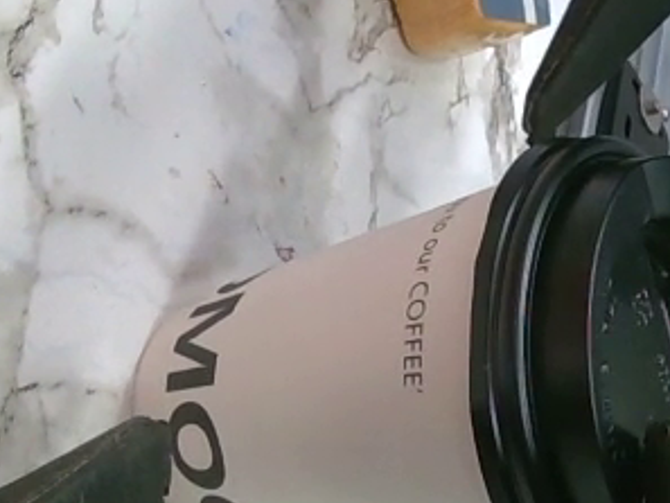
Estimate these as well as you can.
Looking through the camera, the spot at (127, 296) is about 21.6 centimetres away.
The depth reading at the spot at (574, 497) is 13.1 centimetres.
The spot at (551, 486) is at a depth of 13.1 centimetres.
